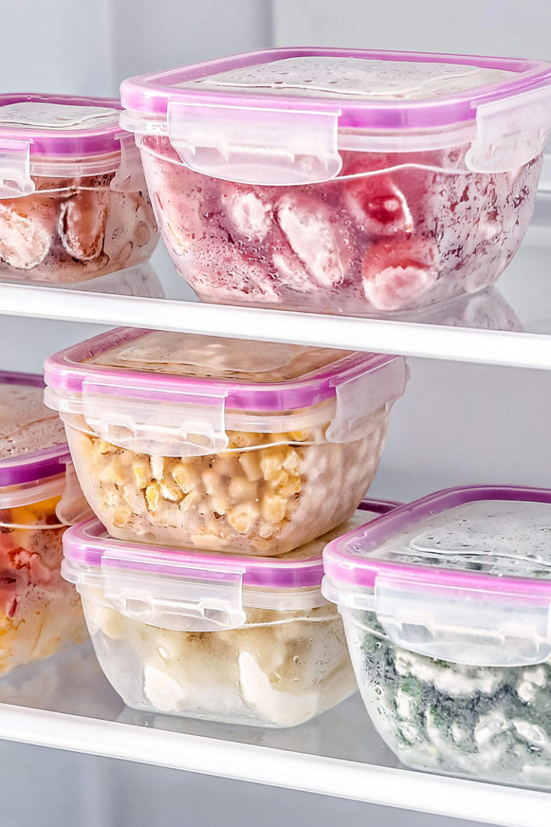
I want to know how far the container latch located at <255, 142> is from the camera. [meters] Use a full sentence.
The camera sees the container latch located at <255, 142> at a depth of 0.78 m.
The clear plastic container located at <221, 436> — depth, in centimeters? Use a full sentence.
The clear plastic container located at <221, 436> lies at roughly 83 cm from the camera.
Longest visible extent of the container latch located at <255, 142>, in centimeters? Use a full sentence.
Physically, the container latch located at <255, 142> is about 7 cm in length.
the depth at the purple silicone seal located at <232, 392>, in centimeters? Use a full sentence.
In this image, the depth of the purple silicone seal located at <232, 392> is roughly 83 cm.
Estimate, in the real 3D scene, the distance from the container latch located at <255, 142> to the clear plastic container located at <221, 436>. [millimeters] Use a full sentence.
Measured point to point, the container latch located at <255, 142> and the clear plastic container located at <221, 436> are 130 mm apart.
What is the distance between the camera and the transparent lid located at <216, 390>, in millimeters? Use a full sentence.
The transparent lid located at <216, 390> lies at roughly 835 mm from the camera.
